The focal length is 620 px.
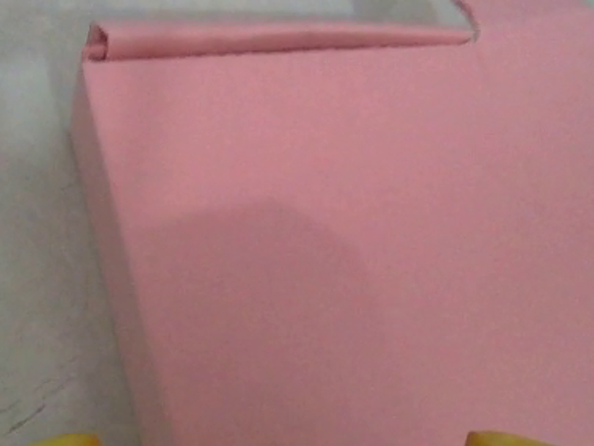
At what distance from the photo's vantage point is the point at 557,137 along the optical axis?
16.8cm

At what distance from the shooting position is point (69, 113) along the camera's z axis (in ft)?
0.510

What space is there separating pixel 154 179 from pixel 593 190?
0.116 m

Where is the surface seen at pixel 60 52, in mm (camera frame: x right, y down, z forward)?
(-62, -45, 160)

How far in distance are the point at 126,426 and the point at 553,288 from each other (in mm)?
107

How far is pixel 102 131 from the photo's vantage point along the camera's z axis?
122 millimetres

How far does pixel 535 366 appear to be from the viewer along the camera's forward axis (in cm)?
14.4

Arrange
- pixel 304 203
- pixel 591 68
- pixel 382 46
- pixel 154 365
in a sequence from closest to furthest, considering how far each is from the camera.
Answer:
pixel 154 365 < pixel 304 203 < pixel 382 46 < pixel 591 68

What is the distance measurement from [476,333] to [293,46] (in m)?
0.080

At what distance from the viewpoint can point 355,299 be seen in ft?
0.433

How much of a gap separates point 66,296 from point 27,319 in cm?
1.0

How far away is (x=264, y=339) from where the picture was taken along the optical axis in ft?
0.398

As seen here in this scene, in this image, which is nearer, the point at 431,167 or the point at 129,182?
the point at 129,182

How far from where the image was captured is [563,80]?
0.175 metres

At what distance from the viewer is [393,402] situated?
0.420 ft

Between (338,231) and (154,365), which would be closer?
(154,365)

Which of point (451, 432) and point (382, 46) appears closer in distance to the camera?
point (451, 432)

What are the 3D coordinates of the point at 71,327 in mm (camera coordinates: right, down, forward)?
(-52, 24, 139)

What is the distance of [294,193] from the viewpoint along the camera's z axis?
13.4cm

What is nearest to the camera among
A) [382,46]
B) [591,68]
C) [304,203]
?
[304,203]

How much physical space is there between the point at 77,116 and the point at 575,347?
130mm

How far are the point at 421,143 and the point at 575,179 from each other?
0.154 ft

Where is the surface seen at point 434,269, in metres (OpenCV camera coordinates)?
(0.031, 0.011, 0.142)
